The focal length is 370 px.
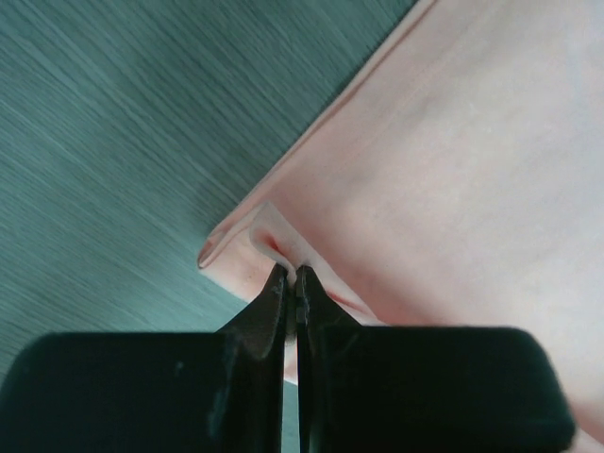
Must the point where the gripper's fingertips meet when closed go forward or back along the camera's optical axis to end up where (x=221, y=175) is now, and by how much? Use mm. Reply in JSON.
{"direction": "forward", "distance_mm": 30}

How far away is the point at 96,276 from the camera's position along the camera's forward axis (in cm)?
19.1

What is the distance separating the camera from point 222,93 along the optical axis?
16.4cm

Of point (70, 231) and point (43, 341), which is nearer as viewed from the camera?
point (43, 341)

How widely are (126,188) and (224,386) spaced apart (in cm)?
16.4

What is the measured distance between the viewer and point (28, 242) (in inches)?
7.02

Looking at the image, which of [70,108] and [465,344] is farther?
[70,108]

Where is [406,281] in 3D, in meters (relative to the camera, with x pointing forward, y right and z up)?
(0.222, 0.062, -0.032)

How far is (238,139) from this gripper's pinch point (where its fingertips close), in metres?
0.070

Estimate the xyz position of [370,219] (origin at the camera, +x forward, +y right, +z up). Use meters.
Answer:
(0.201, 0.037, 0.005)

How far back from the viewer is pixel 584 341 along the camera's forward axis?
269 mm

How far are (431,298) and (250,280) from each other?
0.114 metres

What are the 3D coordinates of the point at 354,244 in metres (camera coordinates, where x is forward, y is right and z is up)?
(0.206, 0.029, -0.009)

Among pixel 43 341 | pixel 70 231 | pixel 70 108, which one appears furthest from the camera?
pixel 70 231

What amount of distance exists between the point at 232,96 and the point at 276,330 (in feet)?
0.388

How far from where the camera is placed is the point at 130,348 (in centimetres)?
3.3

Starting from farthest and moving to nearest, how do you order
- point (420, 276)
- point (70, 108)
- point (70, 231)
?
1. point (420, 276)
2. point (70, 231)
3. point (70, 108)

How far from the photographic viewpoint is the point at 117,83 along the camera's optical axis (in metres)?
0.156

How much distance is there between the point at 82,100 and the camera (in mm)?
157

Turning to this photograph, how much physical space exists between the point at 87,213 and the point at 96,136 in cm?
3.8

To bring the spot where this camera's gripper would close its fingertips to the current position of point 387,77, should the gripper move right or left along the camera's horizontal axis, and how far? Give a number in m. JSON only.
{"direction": "right", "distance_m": 0.043}

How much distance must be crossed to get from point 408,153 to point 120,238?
5.97 inches

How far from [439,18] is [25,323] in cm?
25.7

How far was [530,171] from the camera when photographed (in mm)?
204

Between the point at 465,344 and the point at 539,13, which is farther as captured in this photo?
the point at 539,13

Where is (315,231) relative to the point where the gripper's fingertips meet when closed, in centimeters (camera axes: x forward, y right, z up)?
(5.0, 1.0, 1.7)

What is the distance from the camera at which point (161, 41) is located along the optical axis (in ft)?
0.500
